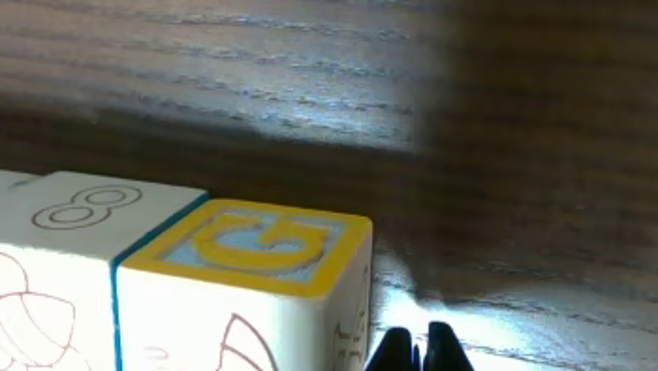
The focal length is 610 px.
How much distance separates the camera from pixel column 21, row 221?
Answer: approx. 9.7 centimetres
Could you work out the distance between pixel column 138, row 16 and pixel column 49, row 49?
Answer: approx. 1.9 centimetres
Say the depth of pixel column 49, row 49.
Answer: approx. 11.4 centimetres
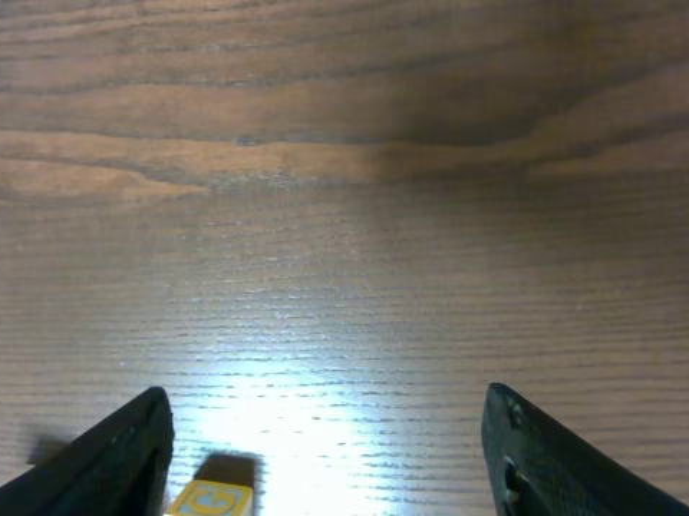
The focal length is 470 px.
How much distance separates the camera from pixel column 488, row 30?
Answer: approx. 19.6 centimetres
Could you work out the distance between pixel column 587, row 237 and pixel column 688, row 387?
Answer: approx. 7.2 centimetres
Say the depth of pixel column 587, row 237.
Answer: approx. 19.6 centimetres
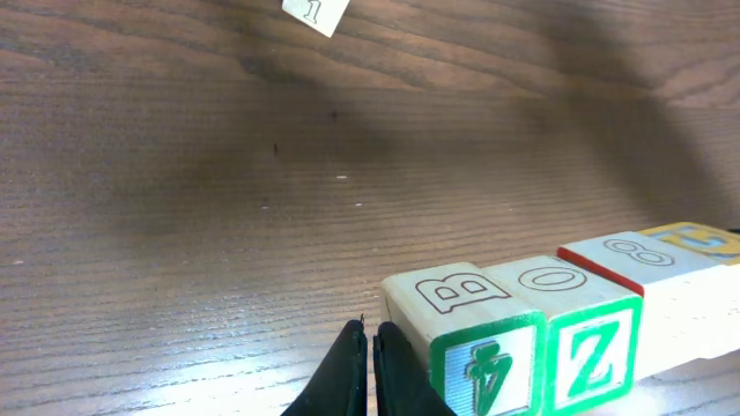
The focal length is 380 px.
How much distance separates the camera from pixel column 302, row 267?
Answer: approx. 19.5 centimetres
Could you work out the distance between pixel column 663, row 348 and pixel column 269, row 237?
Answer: approx. 16.0 centimetres
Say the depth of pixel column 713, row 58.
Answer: approx. 35.7 centimetres
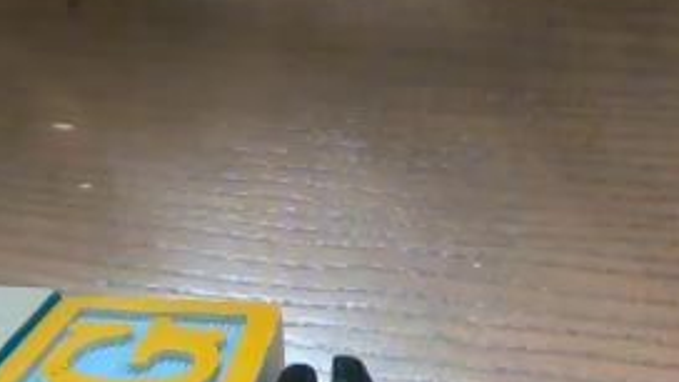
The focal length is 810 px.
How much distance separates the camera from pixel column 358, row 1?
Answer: approx. 21.3 centimetres
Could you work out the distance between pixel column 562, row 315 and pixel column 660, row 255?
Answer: approx. 2.8 centimetres
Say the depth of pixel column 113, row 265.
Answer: approx. 21.9 centimetres
